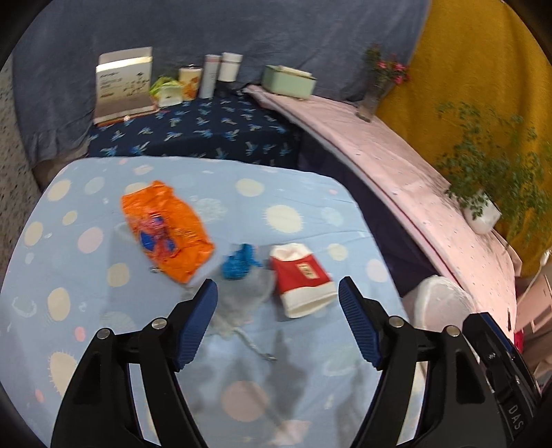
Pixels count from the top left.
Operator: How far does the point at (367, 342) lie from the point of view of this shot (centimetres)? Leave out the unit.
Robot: 7
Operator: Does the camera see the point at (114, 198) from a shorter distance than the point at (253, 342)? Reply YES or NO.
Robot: NO
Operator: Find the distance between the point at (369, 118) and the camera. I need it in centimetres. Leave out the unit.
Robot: 94
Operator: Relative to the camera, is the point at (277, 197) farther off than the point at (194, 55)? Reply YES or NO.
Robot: NO
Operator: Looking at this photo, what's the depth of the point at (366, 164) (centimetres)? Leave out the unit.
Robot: 50
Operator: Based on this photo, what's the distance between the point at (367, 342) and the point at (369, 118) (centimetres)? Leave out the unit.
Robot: 115
